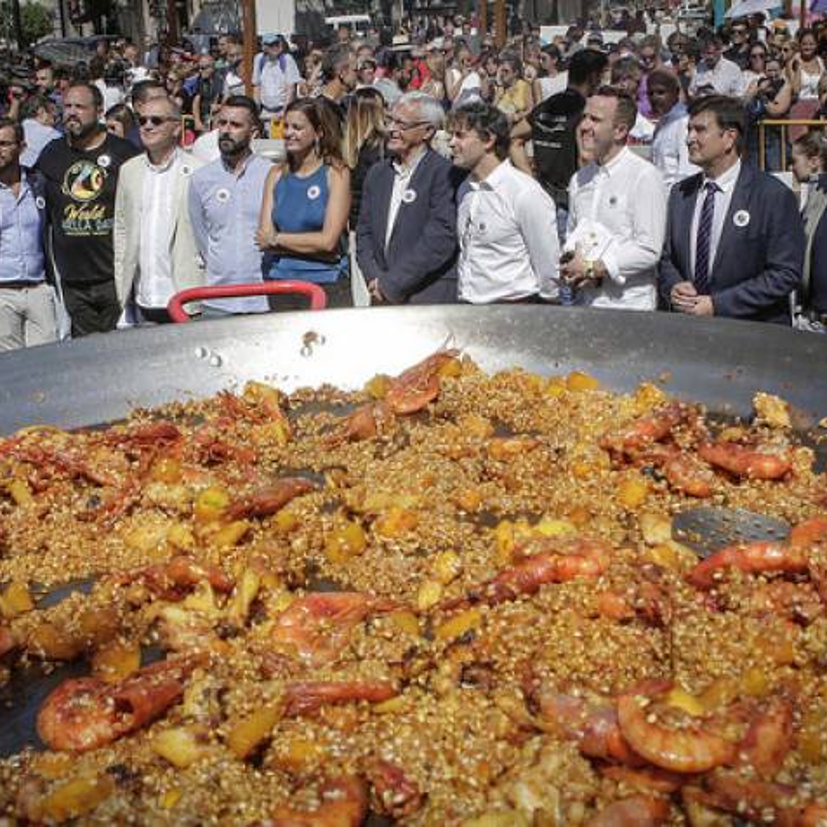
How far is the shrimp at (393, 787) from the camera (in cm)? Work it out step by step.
Endpoints: (392, 762), (392, 818)
True size ~ 14.6 cm
Size in pixels = 818 - 762 = 56 px
Focal length ~ 1130 px
Distance = focal length * true size / size in pixels = 1130 * 14.6 / 56 = 294.6 cm
